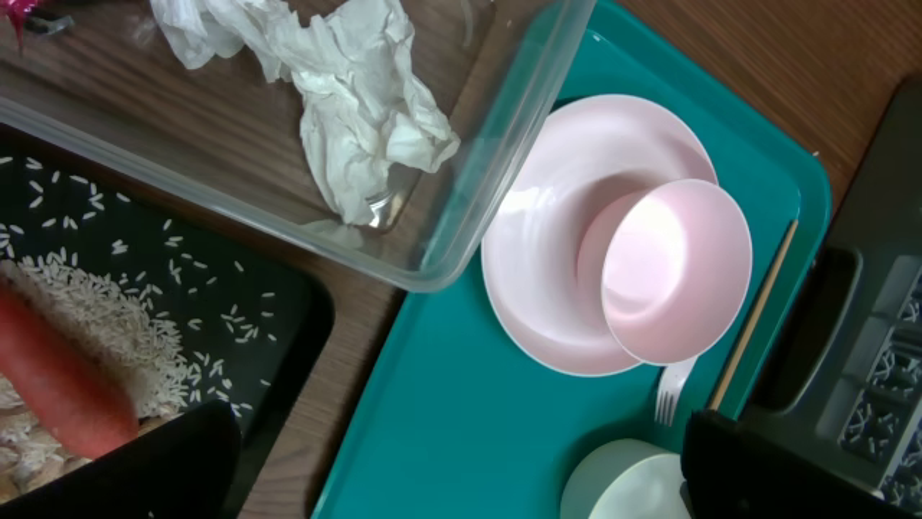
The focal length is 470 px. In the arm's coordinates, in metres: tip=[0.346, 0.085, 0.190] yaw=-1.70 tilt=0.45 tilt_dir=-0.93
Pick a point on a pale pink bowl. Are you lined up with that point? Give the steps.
Pale pink bowl: pixel (667, 242)
Where the gripper would land: (352, 268)
Error right in the image ≈ 0.224 m
Error up in the image ≈ 0.012 m
Image right, in the arm's axes = (cos(yaw), sin(yaw)) = (cos(-1.70), sin(-1.70)) = (-0.129, -0.992)
Image up, in the arm's axes = (-sin(yaw), cos(yaw)) = (0.992, -0.129)
Move = error right × image right + error up × image up = 0.224 × (-0.129, -0.992) + 0.012 × (0.992, -0.129) = (-0.017, -0.224) m
New position = tip + move = (0.346, 0.085) + (-0.017, -0.224) = (0.329, -0.139) m
Length of the move = √((-0.017)² + (-0.224)²) = 0.225 m
Lined up (within 0.02 m)? 0.225 ≥ 0.02, so no
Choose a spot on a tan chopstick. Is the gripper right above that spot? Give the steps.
Tan chopstick: pixel (793, 228)
Where the gripper would land: (352, 268)
Error right in the image ≈ 0.358 m
Error up in the image ≈ 0.020 m
Image right, in the arm's axes = (cos(yaw), sin(yaw)) = (cos(-1.70), sin(-1.70)) = (-0.129, -0.992)
Image up, in the arm's axes = (-sin(yaw), cos(yaw)) = (0.992, -0.129)
Move = error right × image right + error up × image up = 0.358 × (-0.129, -0.992) + 0.020 × (0.992, -0.129) = (-0.026, -0.358) m
New position = tip + move = (0.346, 0.085) + (-0.026, -0.358) = (0.320, -0.273) m
Length of the move = √((-0.026)² + (-0.358)²) = 0.359 m
Lined up (within 0.02 m)? 0.359 ≥ 0.02, so no
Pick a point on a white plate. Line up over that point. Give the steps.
White plate: pixel (615, 146)
Where the gripper would land: (352, 268)
Error right in the image ≈ 0.175 m
Error up in the image ≈ 0.079 m
Image right, in the arm's axes = (cos(yaw), sin(yaw)) = (cos(-1.70), sin(-1.70)) = (-0.129, -0.992)
Image up, in the arm's axes = (-sin(yaw), cos(yaw)) = (0.992, -0.129)
Move = error right × image right + error up × image up = 0.175 × (-0.129, -0.992) + 0.079 × (0.992, -0.129) = (0.056, -0.184) m
New position = tip + move = (0.346, 0.085) + (0.056, -0.184) = (0.402, -0.099) m
Length of the move = √(0.056² + (-0.184)²) = 0.192 m
Lined up already (within 0.02 m)? 0.192 ≥ 0.02, so no
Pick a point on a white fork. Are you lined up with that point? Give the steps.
White fork: pixel (670, 384)
Where the gripper would land: (352, 268)
Error right in the image ≈ 0.239 m
Error up in the image ≈ -0.099 m
Image right, in the arm's axes = (cos(yaw), sin(yaw)) = (cos(-1.70), sin(-1.70)) = (-0.129, -0.992)
Image up, in the arm's axes = (-sin(yaw), cos(yaw)) = (0.992, -0.129)
Move = error right × image right + error up × image up = 0.239 × (-0.129, -0.992) + (-0.099) × (0.992, -0.129) = (-0.129, -0.224) m
New position = tip + move = (0.346, 0.085) + (-0.129, -0.224) = (0.217, -0.139) m
Length of the move = √((-0.129)² + (-0.224)²) = 0.258 m
Lined up (within 0.02 m)? 0.258 ≥ 0.02, so no
